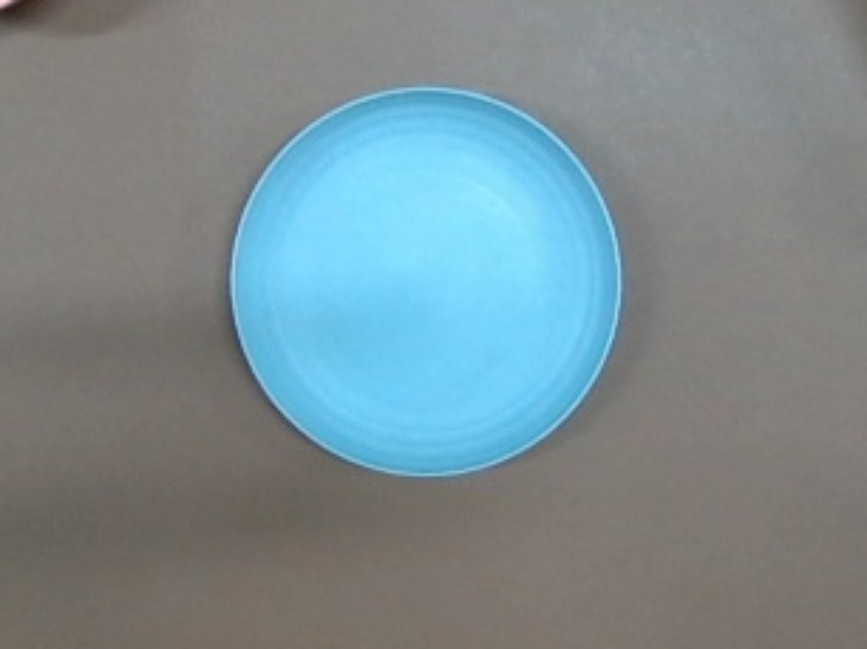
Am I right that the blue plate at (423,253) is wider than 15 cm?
Yes.
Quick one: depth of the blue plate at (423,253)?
575 mm.
